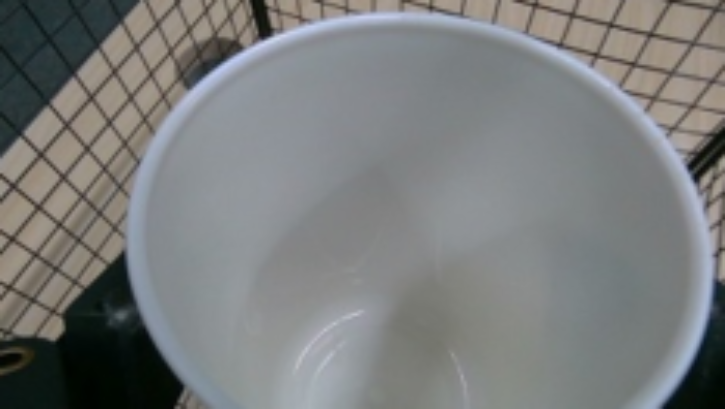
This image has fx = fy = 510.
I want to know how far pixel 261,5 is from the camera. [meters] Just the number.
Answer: 0.238
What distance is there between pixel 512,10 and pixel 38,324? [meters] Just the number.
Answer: 0.344
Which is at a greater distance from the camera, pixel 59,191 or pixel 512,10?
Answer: pixel 512,10
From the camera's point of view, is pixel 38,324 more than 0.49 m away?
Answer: No.
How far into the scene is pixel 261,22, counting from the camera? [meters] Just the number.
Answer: 0.247
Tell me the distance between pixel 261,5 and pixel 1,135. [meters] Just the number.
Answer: 1.132
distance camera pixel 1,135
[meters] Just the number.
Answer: 1.081
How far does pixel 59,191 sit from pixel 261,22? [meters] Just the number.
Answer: 0.156
